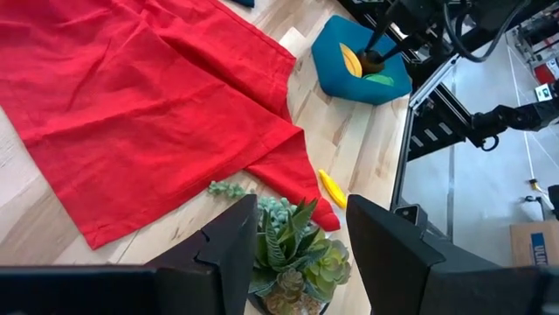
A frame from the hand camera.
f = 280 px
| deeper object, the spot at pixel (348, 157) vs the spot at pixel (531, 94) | The spot at pixel (531, 94) |
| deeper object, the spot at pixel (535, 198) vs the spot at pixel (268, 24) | The spot at pixel (535, 198) |
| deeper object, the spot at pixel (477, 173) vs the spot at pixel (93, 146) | The spot at pixel (477, 173) |
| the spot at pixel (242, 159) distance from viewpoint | 0.35 m |
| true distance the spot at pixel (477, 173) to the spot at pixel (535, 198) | 1.39 m |
